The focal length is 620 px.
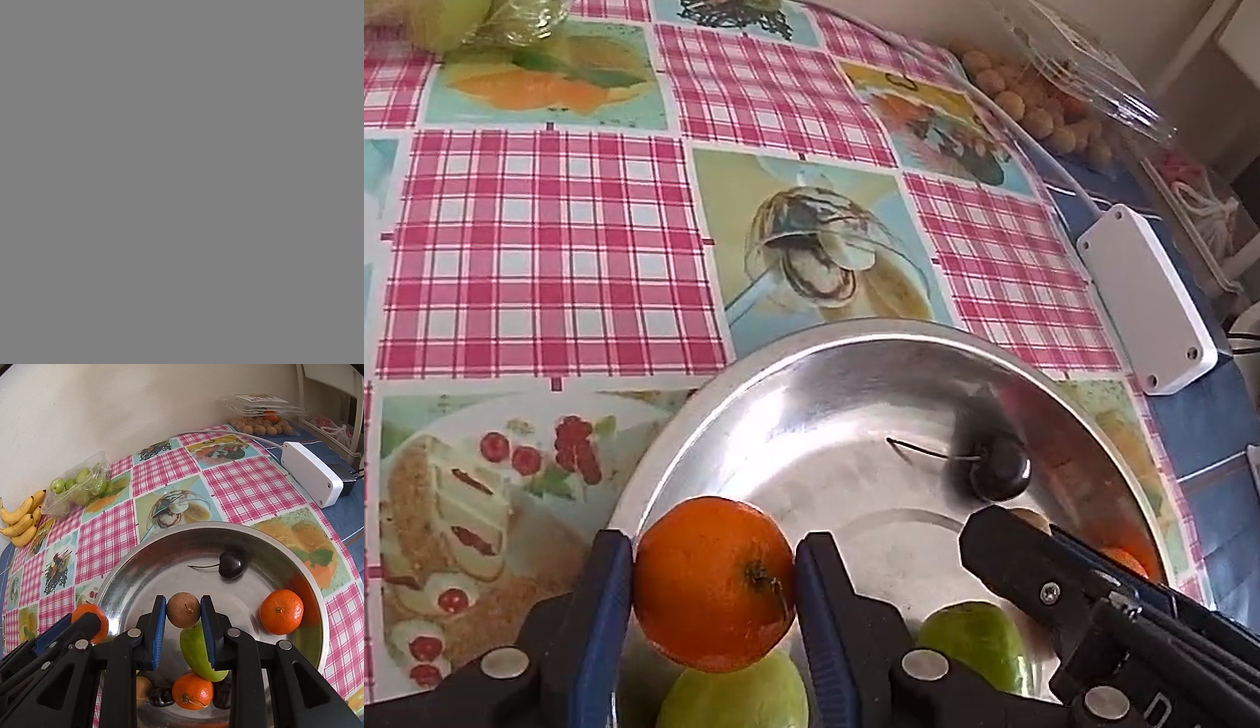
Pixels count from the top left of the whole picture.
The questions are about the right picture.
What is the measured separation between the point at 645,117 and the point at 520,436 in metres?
0.17

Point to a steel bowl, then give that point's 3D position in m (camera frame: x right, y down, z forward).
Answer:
[796,401], at (-0.005, 0.012, 0.205)

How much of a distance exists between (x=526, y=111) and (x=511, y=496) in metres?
0.18

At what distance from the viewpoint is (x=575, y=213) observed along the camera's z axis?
0.23 m

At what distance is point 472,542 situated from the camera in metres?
0.15

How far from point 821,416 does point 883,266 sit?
0.10 m

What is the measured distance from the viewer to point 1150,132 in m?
0.43

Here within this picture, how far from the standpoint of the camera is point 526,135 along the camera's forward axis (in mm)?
235

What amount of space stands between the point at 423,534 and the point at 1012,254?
31.8 centimetres

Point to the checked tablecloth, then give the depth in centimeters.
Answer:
(545,240), 21.5 centimeters

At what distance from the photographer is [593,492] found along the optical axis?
6.97 inches

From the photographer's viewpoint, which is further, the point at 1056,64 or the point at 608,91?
the point at 1056,64

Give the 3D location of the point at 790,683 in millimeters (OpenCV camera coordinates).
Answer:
(-3, 82, 144)

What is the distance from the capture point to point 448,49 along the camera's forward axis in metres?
0.24

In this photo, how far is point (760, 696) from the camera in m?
0.14

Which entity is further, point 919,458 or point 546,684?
point 919,458

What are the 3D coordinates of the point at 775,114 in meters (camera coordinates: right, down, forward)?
(-0.016, -0.132, 0.308)

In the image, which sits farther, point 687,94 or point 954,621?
point 687,94

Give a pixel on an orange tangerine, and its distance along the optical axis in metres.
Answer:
[714, 583], 0.114 metres

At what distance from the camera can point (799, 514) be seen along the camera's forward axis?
0.665 ft
